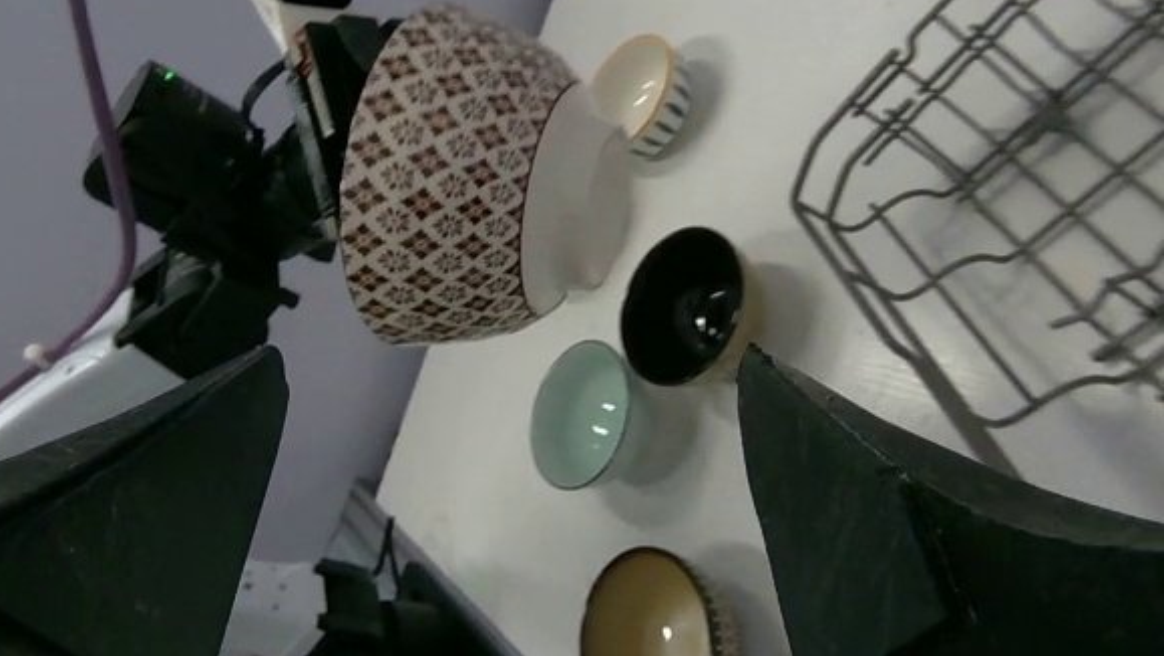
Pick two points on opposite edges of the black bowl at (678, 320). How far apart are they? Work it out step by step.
Physical size ~ 11.1 cm
Edges: (672, 385), (694, 227)
Size in pixels = sqrt((694 - 672)**2 + (385 - 227)**2) = 160 px
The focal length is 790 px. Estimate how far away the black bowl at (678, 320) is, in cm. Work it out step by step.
Distance from the camera = focal length * physical size / size in pixels = 790 * 11.1 / 160 = 54.8 cm
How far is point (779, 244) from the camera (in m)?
0.563
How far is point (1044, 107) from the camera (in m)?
0.435
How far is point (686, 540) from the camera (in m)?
0.544
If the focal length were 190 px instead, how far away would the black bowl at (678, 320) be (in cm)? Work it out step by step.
Distance from the camera = focal length * physical size / size in pixels = 190 * 11.1 / 160 = 13.2 cm
